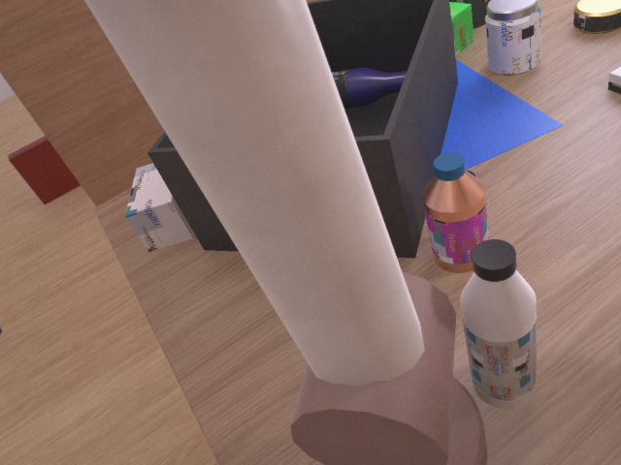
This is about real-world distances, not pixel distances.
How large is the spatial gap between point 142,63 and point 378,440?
0.867ft

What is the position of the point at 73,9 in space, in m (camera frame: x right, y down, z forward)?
(-0.429, -0.405, 0.969)

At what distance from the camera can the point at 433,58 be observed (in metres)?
0.70

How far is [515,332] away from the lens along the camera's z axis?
399mm

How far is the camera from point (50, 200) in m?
2.26

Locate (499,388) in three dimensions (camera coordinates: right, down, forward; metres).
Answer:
(0.159, 0.132, 0.452)

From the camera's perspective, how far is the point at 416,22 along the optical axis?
2.729 feet

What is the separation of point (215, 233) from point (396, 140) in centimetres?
29.2

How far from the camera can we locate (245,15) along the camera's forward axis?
0.19 metres

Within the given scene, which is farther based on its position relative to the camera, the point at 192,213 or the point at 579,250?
the point at 192,213

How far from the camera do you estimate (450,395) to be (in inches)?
14.37

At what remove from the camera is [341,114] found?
24.7 cm

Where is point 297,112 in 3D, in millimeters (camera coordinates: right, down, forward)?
(-5, -49, 220)

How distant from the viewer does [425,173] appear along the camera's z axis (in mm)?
672

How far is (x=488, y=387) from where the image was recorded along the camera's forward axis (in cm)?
45.9

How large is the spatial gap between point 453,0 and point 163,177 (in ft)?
2.17

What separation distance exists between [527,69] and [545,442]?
60.9cm

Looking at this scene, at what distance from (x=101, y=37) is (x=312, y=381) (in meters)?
0.90

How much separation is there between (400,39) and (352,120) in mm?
148
